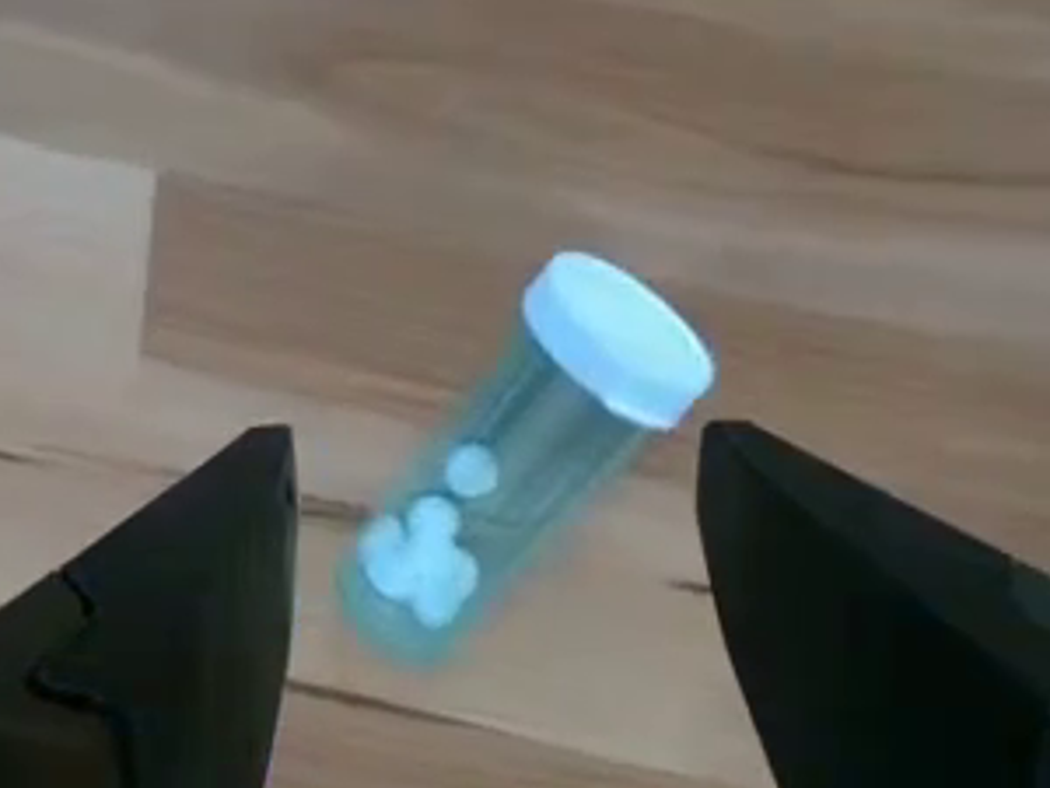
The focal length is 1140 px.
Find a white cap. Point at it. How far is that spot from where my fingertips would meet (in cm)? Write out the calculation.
Where the fingertips would meet: pixel (521, 472), depth ≈ 10.9 cm
White cap: pixel (607, 327), depth ≈ 15.1 cm
Ahead = object depth - fingertip depth = 15.1 - 10.9 = 4.2 cm
Right of the fingertips ≈ 1.6 cm
Down from the fingertips ≈ -1.2 cm
Straight-line distance = √(ahead² + right² + down²) = √(4.2² + 1.6² + (-1.2)²) = 4.7 cm
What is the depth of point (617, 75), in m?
0.157
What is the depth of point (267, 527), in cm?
8.8
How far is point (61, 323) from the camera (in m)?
0.185
